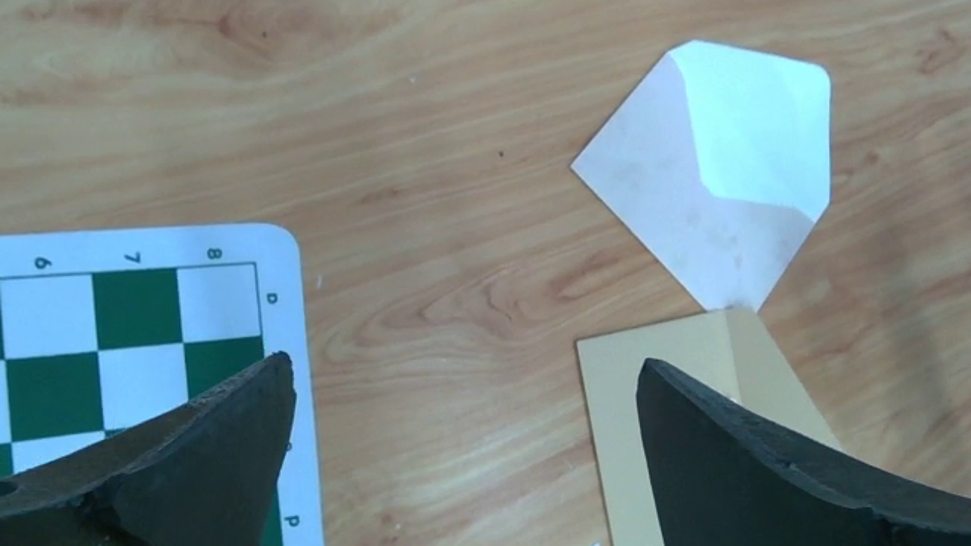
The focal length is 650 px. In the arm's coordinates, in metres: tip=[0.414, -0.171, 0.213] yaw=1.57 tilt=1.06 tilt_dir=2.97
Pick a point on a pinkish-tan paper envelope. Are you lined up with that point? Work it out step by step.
Pinkish-tan paper envelope: pixel (703, 163)
Spot straight below the gripper: (350, 381)
Offset right in the picture ≈ 0.224 m
Offset up in the picture ≈ 0.146 m
Picture right, in the arm's axes = (cos(yaw), sin(yaw)) = (cos(1.57), sin(1.57)) = (0.001, 1.000)
Picture up, in the arm's axes = (-sin(yaw), cos(yaw)) = (-1.000, 0.001)
Move = offset right · picture right + offset up · picture up = 0.224 · (0.001, 1.000) + 0.146 · (-1.000, 0.001) = (-0.146, 0.224) m
Target = tip + move = (0.414, -0.171) + (-0.146, 0.224) = (0.268, 0.053) m
Length of the move = √((-0.146)² + 0.224²) = 0.267 m
Lined up (within 0.02 m)? 0.267 ≥ 0.02, so no
